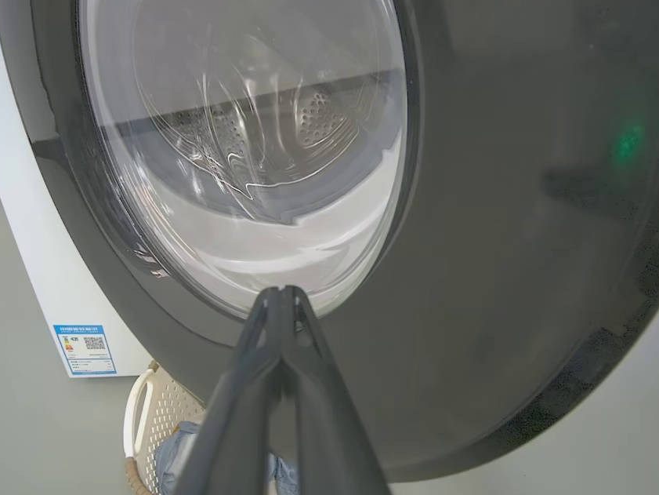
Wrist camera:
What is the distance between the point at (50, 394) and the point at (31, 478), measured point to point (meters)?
roughly 0.123 m
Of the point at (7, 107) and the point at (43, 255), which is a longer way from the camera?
the point at (43, 255)
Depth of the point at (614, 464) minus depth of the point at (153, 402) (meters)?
roughly 0.140 m
